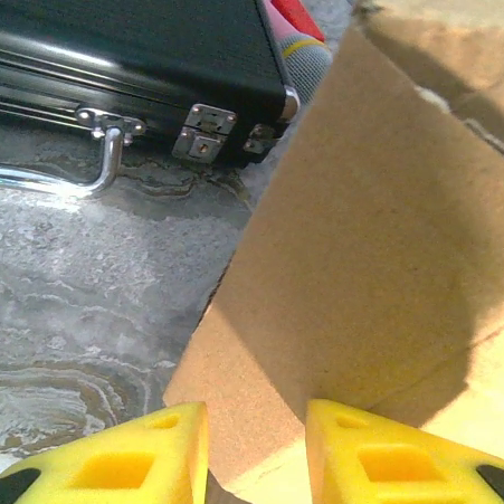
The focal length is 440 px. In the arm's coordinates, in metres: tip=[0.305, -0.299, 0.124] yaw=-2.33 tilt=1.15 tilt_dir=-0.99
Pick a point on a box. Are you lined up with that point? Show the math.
Box: at (408, 282)
Going straight down, the gripper lands at: (133, 497)
Error right in the picture ≈ 0.007 m
Error up in the picture ≈ 0.013 m
Picture right, in the arm's axes = (cos(yaw), sin(yaw)) = (cos(-2.33), sin(-2.33)) = (-0.688, -0.725)
Picture up, in the arm's axes = (-sin(yaw), cos(yaw)) = (0.725, -0.688)
Move = error right × picture right + error up × picture up = 0.007 × (-0.688, -0.725) + 0.013 × (0.725, -0.688) = (0.005, -0.014) m
Goal = tip + move = (0.305, -0.299) + (0.005, -0.014) = (0.310, -0.313) m
Distance to move = √(0.005² + (-0.014)²) = 0.015 m
Lined up (within 0.02 m)? 0.015 < 0.02, so yes
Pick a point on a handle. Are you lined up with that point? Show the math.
Handle: at (115, 133)
Going straight down, the gripper lands at: (133, 497)
Error right in the picture ≈ -0.044 m
Error up in the picture ≈ 0.157 m
Picture right, in the arm's axes = (cos(yaw), sin(yaw)) = (cos(-2.33), sin(-2.33)) = (-0.688, -0.725)
Picture up, in the arm's axes = (-sin(yaw), cos(yaw)) = (0.725, -0.688)
Move = error right × picture right + error up × picture up = -0.044 × (-0.688, -0.725) + 0.157 × (0.725, -0.688) = (0.144, -0.076) m
Goal = tip + move = (0.305, -0.299) + (0.144, -0.076) = (0.449, -0.375) m
Distance to move = √(0.144² + (-0.076)²) = 0.163 m
Lined up (within 0.02 m)? 0.163 ≥ 0.02, so no
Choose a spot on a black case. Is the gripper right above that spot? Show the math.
Black case: at (180, 68)
Going straight down, the gripper lands at: (133, 497)
Error right in the picture ≈ -0.023 m (measured in the arm's xy plane; from this camera angle, the point appears right of the landing spot)
Error up in the picture ≈ 0.181 m
Picture right, in the arm's axes = (cos(yaw), sin(yaw)) = (cos(-2.33), sin(-2.33)) = (-0.688, -0.725)
Picture up, in the arm's axes = (-sin(yaw), cos(yaw)) = (0.725, -0.688)
Move = error right × picture right + error up × picture up = -0.023 × (-0.688, -0.725) + 0.181 × (0.725, -0.688) = (0.147, -0.108) m
Goal = tip + move = (0.305, -0.299) + (0.147, -0.108) = (0.452, -0.407) m
Distance to move = √(0.147² + (-0.108)²) = 0.182 m
Lined up (within 0.02 m)? 0.182 ≥ 0.02, so no
